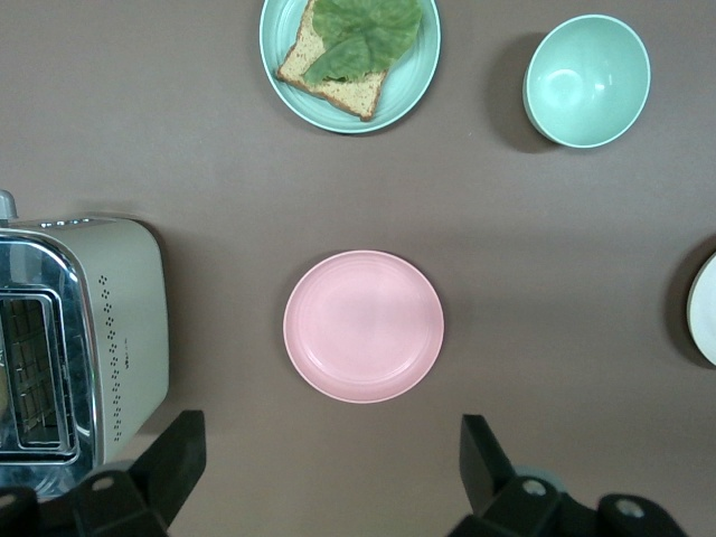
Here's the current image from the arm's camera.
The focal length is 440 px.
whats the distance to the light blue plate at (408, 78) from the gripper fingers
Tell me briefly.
About 44.3 centimetres.

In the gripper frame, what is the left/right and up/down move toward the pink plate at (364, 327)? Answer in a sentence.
It's 1.3 centimetres to the right and 4.1 centimetres down in the gripper's frame.

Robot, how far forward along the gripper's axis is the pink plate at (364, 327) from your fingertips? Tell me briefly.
Roughly 39.0 centimetres ahead of the tips.

